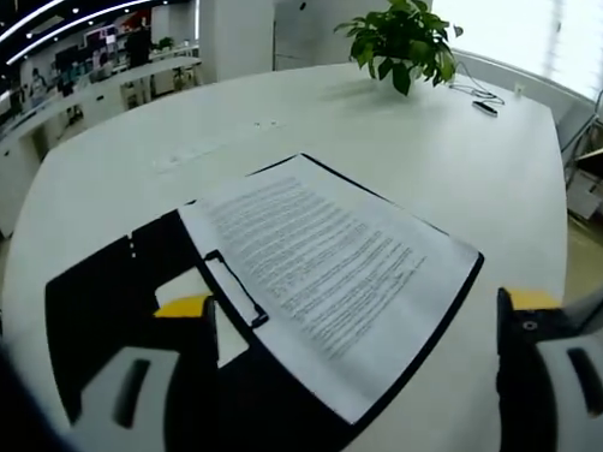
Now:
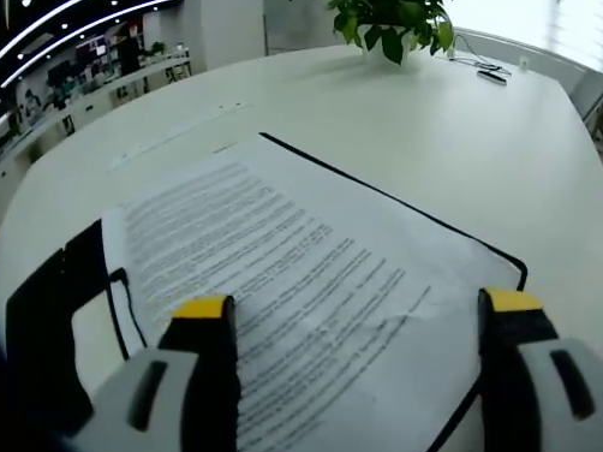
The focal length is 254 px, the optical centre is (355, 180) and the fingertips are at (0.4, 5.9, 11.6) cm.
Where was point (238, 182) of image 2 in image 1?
[298, 192]
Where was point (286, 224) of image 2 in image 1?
[339, 222]
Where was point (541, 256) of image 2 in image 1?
[504, 253]
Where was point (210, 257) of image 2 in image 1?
[293, 239]
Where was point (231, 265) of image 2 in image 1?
[308, 244]
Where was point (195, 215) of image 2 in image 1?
[273, 213]
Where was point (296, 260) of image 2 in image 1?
[349, 242]
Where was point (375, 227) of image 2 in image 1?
[393, 227]
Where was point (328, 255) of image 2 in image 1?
[367, 241]
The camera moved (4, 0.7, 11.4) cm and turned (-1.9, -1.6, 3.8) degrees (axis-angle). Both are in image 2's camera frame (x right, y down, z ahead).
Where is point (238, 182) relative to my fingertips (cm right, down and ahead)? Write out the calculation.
Same point in image 1: (298, 192)
Lens distortion: too large to triangulate
Estimated depth: about 20.8 cm
Right of the camera: about -10.4 cm
Down from the camera: about 0.1 cm
From the fingertips = (right, down, depth) - fingertips = (-10.4, 0.1, 20.8) - (0.4, 5.9, 11.6) = (-10.8, -5.8, 9.2) cm
Would closing now pinch that exact spot? no
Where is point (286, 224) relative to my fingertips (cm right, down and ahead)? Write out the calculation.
Same point in image 1: (339, 222)
Lens distortion: small
Corrected for the turn = (339, 222) rotated by (1.9, 1.6, -3.8) degrees = (349, 214)
Parallax in x = 349 - 286 = 63 px
Pixels from centre = 349 - 355 = -6 px
Depth = (focal length * move right - pixels from centre * move ahead) / parallax = (254 * 4 - (-6) * 11.4) / 63 = (1016 - (-68.4)) / 63 = 1084.4 / 63 = 17.2 cm
Right of the camera: about -4.9 cm
Down from the camera: about 3.1 cm
From the fingertips = (right, down, depth) - fingertips = (-4.9, 3.1, 17.2) - (0.4, 5.9, 11.6) = (-5.3, -2.8, 5.6) cm
Would closing now pinch that exact spot? no
